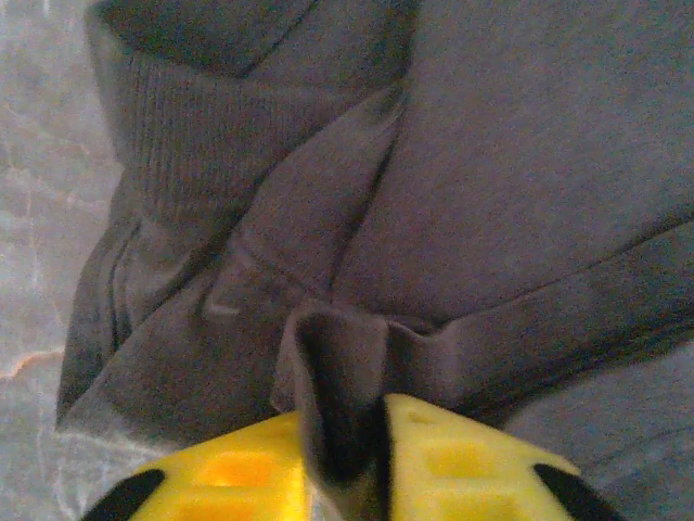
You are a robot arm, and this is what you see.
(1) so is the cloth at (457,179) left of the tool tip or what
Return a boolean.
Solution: False
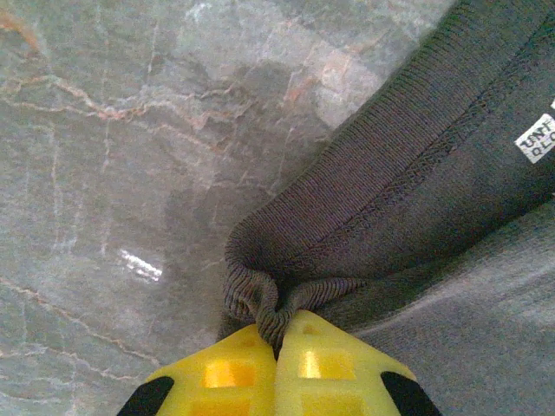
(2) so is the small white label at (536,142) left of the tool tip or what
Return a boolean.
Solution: False
